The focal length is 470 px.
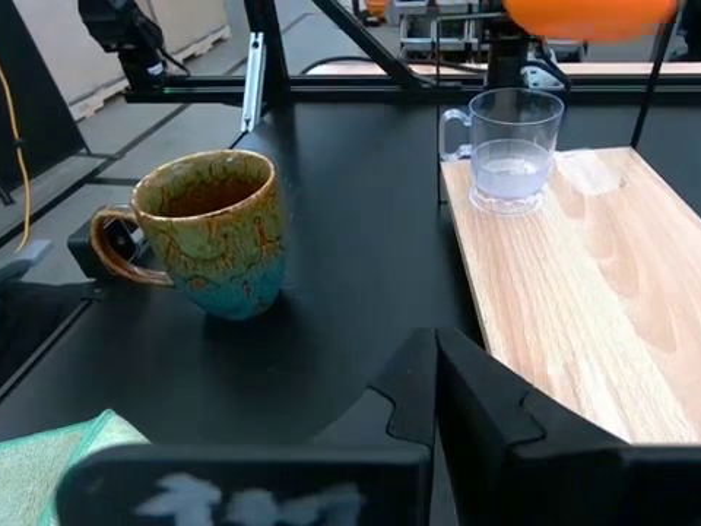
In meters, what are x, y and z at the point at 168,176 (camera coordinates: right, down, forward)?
(-0.139, -0.067, 0.376)

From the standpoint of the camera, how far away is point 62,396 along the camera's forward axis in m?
0.352

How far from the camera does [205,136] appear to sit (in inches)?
107.03

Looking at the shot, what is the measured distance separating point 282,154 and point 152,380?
0.357m

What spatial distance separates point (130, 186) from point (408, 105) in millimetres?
1990

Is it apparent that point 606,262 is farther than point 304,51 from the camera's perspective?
No

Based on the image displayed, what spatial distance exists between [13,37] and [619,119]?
8.943 feet

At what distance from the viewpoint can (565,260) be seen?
1.124 ft

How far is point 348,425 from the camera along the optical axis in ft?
0.203

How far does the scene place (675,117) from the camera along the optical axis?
0.588m

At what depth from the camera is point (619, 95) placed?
640 mm

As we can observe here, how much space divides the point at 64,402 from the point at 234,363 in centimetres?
11.9

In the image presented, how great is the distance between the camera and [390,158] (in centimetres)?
58.5

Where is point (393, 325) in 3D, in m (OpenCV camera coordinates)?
(0.034, 0.049, 0.368)

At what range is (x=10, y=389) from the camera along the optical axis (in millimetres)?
368

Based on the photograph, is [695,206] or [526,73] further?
[526,73]

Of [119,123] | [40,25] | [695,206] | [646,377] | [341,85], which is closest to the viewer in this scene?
[646,377]
